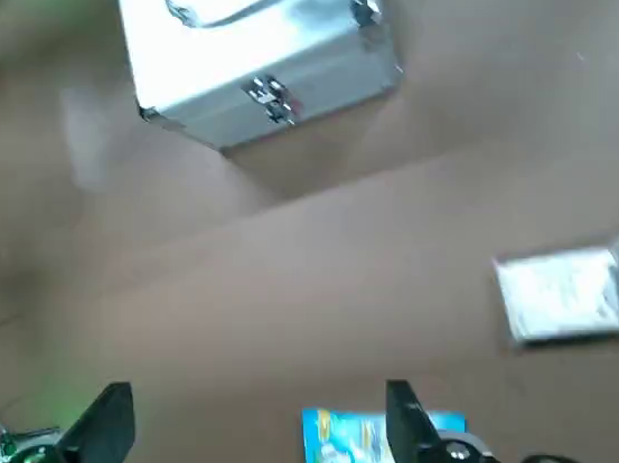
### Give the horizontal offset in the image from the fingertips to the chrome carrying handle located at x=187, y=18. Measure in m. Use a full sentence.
The side-to-side move that centers the gripper on the chrome carrying handle located at x=187, y=18 is 0.086 metres to the left.

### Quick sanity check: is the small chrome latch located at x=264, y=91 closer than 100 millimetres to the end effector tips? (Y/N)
N

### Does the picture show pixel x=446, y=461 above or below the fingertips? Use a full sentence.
In the picture, pixel x=446, y=461 is below the fingertips.

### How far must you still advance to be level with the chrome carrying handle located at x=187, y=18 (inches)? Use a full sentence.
Moving straight along its axis, the tool tip reaches the level of the chrome carrying handle located at x=187, y=18 after 10.9 inches.

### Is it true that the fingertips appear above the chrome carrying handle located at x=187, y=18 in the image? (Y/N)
N.

